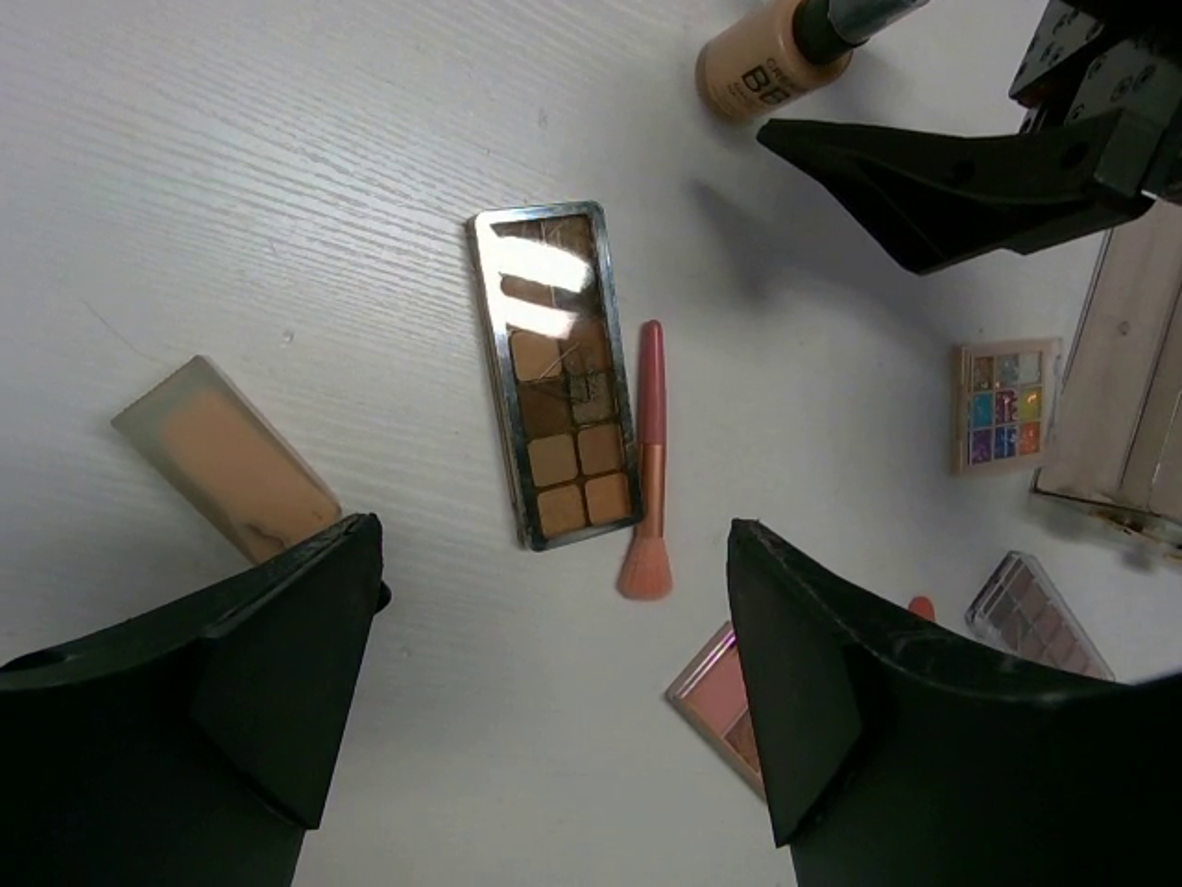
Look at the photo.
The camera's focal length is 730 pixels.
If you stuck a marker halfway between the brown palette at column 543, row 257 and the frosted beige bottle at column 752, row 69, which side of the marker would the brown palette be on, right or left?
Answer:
Left
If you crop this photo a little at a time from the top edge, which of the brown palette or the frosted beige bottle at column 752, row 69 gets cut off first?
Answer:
The frosted beige bottle
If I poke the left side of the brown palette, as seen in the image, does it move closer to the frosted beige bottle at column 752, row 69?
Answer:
Yes
